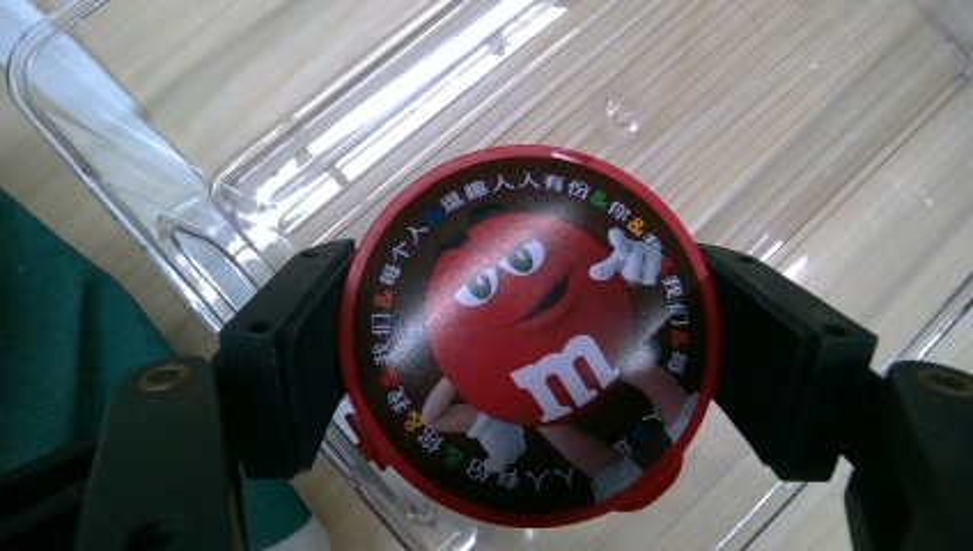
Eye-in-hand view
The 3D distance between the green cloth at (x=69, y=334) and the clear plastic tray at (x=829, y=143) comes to 9.9 inches.
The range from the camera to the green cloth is 4.8 inches.
